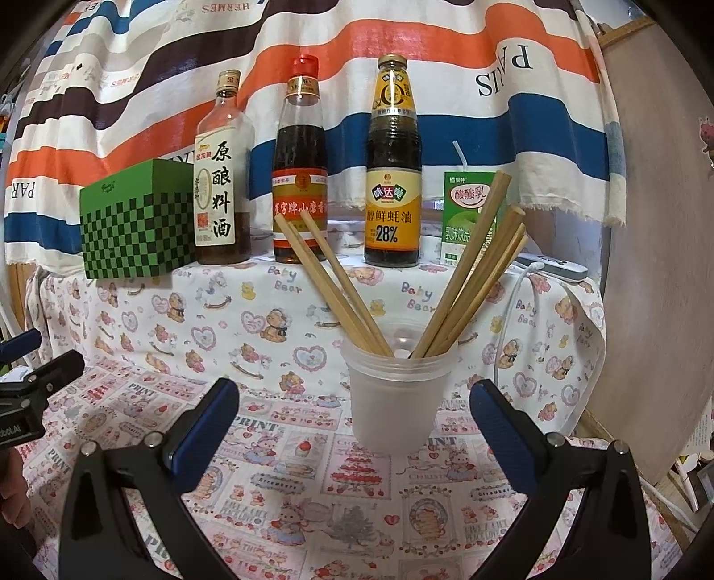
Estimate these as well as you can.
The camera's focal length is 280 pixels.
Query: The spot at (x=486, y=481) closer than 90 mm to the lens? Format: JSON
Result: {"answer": false}
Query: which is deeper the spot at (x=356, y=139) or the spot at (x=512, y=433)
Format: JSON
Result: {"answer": "spot at (x=356, y=139)"}
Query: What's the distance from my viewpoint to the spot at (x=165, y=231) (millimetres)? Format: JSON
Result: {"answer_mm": 246}
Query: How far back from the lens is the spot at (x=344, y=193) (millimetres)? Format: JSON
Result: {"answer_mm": 297}
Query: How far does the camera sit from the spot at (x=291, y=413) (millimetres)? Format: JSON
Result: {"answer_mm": 265}
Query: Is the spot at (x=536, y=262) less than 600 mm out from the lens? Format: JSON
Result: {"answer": true}
